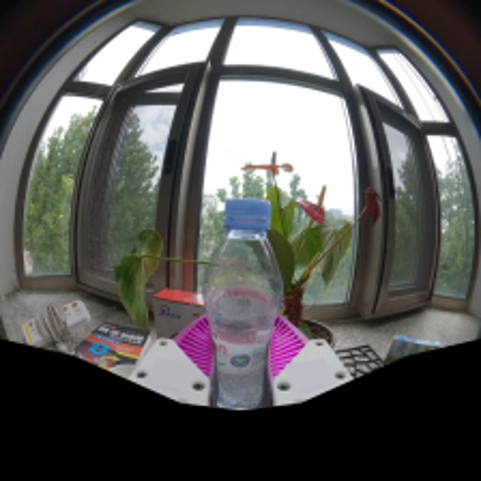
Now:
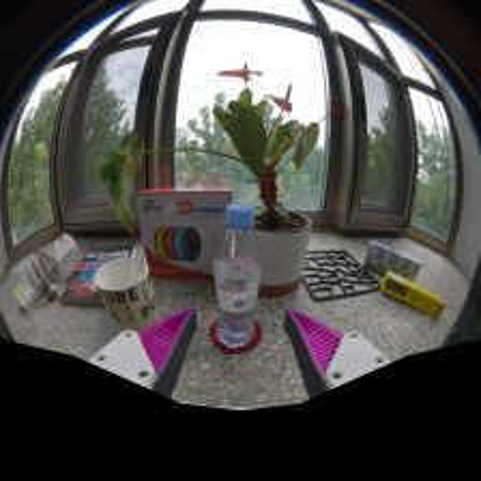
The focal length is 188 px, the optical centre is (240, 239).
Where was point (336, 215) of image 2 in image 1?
[361, 306]
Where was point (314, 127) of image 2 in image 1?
[347, 232]
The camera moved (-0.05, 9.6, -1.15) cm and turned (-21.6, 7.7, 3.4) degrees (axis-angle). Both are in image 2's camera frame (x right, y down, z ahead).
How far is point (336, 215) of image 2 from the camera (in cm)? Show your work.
In image 1: (361, 306)
Lens distortion: too large to triangulate
Depth: about 75.4 cm
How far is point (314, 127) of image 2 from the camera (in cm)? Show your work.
In image 1: (347, 232)
Lens distortion: too large to triangulate
Depth: about 36.0 cm
